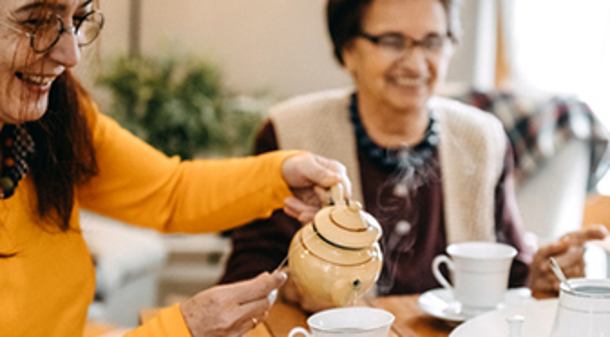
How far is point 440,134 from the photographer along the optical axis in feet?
7.06

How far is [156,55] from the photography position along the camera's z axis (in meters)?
3.67

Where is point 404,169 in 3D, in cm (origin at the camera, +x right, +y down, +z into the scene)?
(23, 0, 210)

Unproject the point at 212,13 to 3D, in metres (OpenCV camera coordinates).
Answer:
(-0.37, -0.62, 3.83)

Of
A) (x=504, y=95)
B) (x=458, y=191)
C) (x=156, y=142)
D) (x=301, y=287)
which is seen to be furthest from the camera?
(x=156, y=142)

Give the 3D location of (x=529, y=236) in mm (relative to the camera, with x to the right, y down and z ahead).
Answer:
(537, 162, 2184)

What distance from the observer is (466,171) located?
6.96 feet

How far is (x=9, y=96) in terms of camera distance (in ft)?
4.28

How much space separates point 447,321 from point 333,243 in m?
0.38

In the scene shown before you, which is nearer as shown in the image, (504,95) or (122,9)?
(504,95)

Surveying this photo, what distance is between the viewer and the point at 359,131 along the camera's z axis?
213 centimetres

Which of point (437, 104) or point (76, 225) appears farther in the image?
point (437, 104)

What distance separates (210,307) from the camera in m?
1.18

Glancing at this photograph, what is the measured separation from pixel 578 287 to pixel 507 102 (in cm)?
160

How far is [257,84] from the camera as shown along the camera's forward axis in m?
3.83

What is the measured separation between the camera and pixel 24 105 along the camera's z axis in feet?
4.34

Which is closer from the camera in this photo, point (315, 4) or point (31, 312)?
point (31, 312)

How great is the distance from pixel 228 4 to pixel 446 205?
1966mm

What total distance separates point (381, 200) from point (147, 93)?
1.50 metres

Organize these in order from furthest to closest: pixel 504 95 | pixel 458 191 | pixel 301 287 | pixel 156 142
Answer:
pixel 156 142, pixel 504 95, pixel 458 191, pixel 301 287

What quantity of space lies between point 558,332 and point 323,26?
2.68m

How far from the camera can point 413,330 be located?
1494 mm

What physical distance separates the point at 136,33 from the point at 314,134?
6.40ft
